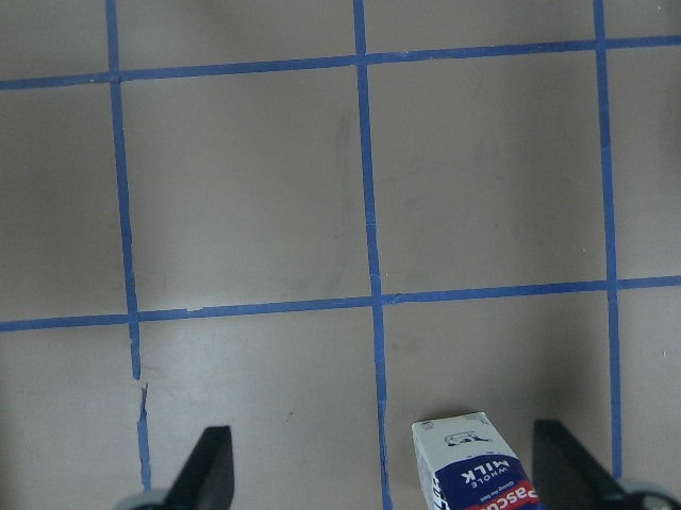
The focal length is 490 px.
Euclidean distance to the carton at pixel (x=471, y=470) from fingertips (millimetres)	258
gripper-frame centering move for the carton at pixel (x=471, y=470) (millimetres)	86 to the right / 127 down
